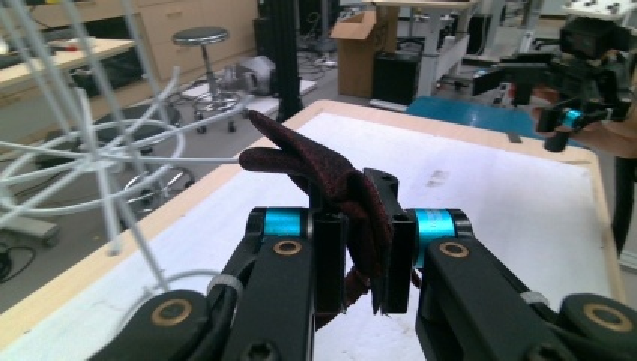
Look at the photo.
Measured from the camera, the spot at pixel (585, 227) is 42.1 cm away.
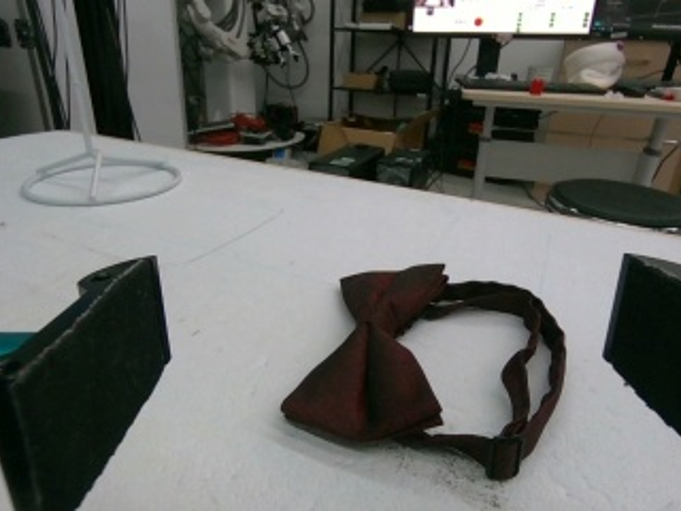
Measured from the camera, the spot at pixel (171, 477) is 15.1 cm away.
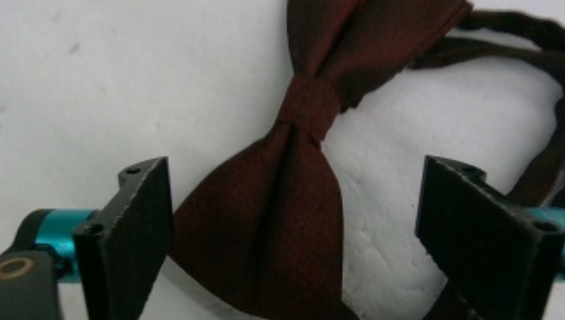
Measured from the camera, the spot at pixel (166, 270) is 11.7 cm away.
